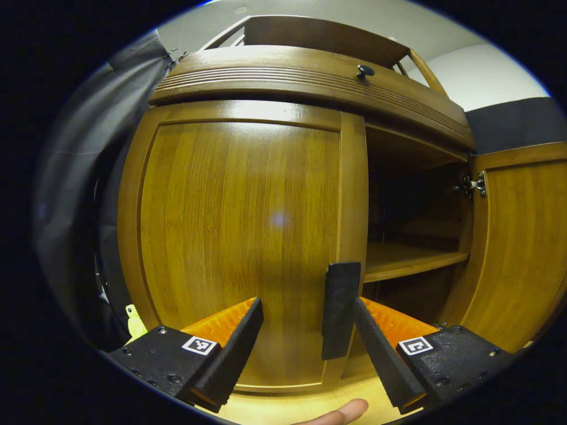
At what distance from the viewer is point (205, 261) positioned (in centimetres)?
15.6

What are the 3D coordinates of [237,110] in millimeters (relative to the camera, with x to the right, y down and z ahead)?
(-51, -118, 163)

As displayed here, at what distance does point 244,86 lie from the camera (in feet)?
0.52

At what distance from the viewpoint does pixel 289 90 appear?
164 mm

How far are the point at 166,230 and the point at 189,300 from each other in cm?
7.9

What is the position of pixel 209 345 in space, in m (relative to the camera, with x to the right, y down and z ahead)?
(-0.040, 0.073, 0.066)

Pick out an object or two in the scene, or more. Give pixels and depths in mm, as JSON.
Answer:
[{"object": "shelf", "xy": [410, 259], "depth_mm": 236}, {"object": "wooden shoe cabinet", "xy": [310, 77], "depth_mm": 168}]

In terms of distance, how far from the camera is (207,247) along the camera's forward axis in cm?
15.7

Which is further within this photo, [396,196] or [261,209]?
[396,196]

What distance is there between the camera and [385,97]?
17.7cm

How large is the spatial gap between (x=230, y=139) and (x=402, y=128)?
22.0cm

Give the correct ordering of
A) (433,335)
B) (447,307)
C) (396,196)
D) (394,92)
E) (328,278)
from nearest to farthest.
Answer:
(433,335)
(328,278)
(394,92)
(447,307)
(396,196)

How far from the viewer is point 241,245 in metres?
0.16

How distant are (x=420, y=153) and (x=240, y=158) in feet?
0.97

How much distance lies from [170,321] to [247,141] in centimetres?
22.8

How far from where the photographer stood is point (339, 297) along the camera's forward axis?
14.3 cm

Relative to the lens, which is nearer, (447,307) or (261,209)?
(261,209)

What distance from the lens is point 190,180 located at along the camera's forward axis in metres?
0.16
